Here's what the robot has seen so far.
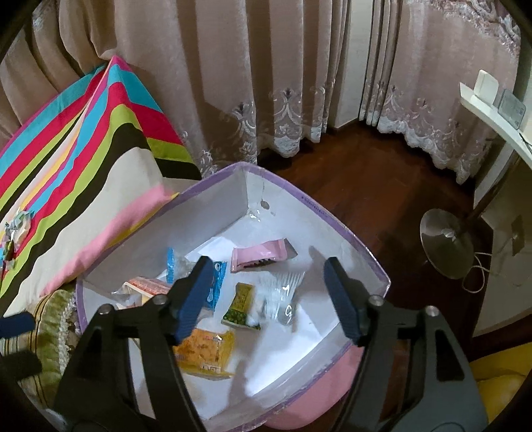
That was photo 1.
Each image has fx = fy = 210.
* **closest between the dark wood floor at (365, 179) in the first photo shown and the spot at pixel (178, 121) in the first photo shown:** spot at pixel (178, 121) in the first photo shown
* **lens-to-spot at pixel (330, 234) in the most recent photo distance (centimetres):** 22.3
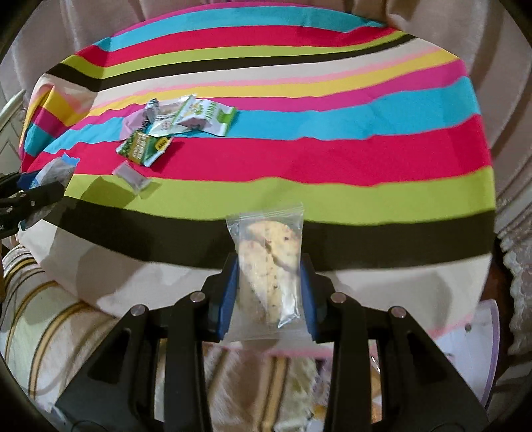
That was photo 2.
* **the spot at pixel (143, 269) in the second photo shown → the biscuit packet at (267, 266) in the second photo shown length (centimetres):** 11.0
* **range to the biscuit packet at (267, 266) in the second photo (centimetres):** 10.5
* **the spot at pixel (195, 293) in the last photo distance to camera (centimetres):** 8.0
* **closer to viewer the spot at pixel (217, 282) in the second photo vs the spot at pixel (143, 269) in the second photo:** spot at pixel (217, 282) in the second photo
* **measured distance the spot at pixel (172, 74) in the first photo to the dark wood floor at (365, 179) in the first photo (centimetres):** 104.2
